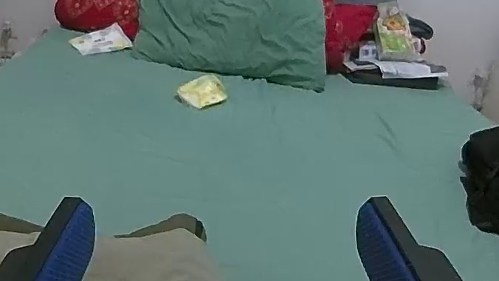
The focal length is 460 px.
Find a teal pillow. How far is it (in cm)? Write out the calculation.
Pixel: (200, 23)
Edges: (139, 26), (325, 30)
Size in pixels = √((325 - 139)² + (30 - 26)²) = 186 px
Physical size ≈ 60.5 cm
Distance = focal length × physical size / size in pixels = 460 × 60.5 / 186 = 149.6 cm
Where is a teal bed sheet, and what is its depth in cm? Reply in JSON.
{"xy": [277, 166], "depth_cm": 86.8}
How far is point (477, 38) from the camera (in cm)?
215.6
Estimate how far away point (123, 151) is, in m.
0.848
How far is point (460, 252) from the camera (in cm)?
62.8
